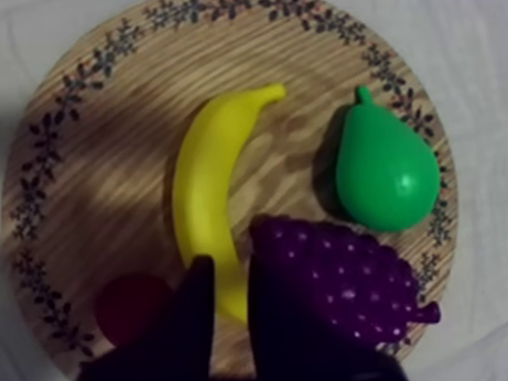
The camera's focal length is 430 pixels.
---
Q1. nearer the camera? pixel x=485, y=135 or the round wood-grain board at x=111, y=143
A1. round wood-grain board at x=111, y=143

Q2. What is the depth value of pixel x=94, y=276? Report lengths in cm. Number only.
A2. 26.5

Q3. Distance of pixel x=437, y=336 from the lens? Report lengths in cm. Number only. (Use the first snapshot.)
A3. 32.1

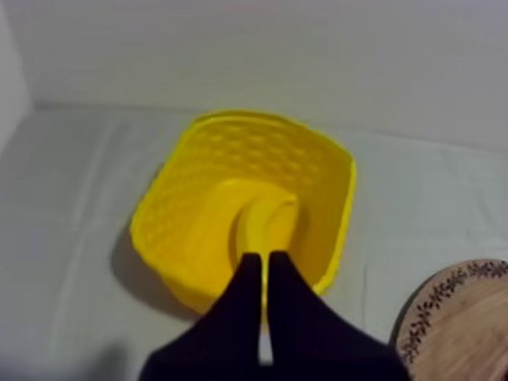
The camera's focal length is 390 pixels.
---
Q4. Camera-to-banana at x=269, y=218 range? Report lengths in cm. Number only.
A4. 48.6

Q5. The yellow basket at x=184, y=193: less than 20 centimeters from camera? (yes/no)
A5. No

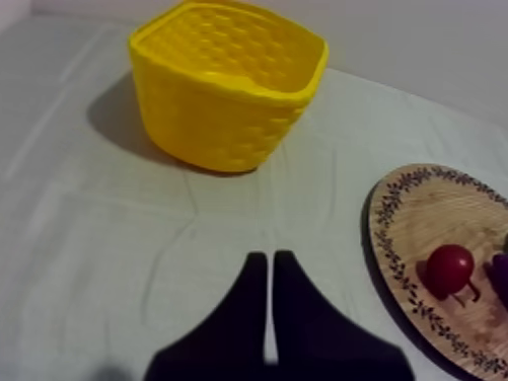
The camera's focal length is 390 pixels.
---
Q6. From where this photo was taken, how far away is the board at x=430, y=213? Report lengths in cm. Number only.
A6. 44.5

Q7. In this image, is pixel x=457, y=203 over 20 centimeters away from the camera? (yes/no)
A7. Yes

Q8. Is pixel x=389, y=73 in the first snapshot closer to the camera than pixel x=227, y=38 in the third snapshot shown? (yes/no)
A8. Yes

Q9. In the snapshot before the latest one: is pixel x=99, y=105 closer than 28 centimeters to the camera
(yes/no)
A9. No

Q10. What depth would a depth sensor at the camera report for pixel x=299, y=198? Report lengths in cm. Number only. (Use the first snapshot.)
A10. 29.4

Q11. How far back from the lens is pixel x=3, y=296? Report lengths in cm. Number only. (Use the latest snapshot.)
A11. 25.8

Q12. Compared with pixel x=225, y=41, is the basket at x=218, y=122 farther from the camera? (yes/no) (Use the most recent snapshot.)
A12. No

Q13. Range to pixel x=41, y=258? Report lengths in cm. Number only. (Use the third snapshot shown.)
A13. 29.3

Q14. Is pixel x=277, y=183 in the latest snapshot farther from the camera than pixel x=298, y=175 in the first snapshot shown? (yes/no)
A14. Yes

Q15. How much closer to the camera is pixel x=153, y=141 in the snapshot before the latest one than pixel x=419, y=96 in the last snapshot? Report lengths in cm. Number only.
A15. 13.2

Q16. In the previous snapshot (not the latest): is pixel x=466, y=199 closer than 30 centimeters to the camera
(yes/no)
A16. No

